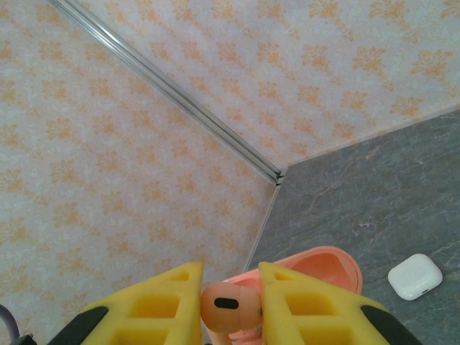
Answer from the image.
Q1. If a crop mistakenly cut the white case at pixel column 415, row 276 out of the photo, which half was removed, left or right?
A1. right

Q2. In a selfie-style mirrored version of this photo, is the white case at pixel column 415, row 276 on the right side?
A2. no

